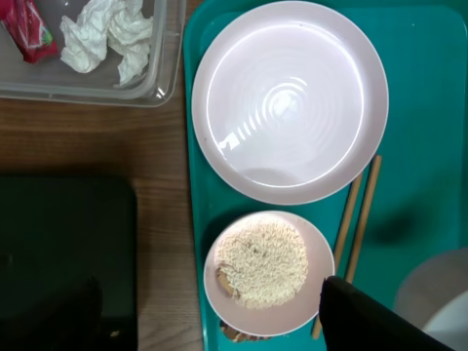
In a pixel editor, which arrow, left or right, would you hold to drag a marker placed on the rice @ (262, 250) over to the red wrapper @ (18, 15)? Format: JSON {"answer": "left"}
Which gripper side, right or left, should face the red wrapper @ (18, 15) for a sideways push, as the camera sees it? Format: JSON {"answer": "left"}
